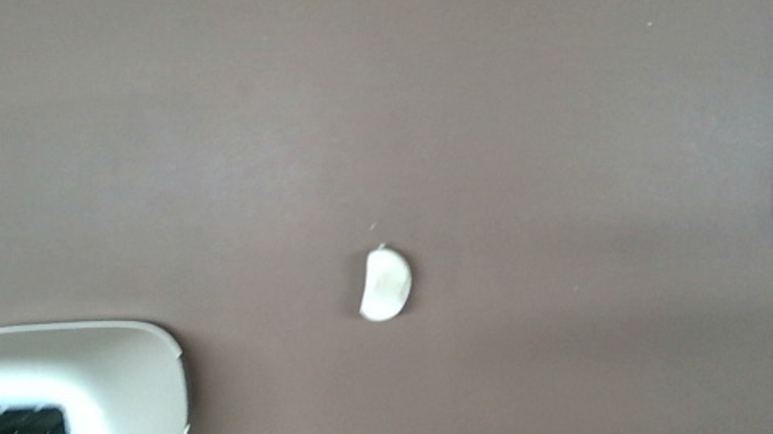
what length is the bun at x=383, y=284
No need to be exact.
7cm
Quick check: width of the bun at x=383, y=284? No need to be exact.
4cm
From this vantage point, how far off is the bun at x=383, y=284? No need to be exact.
56cm
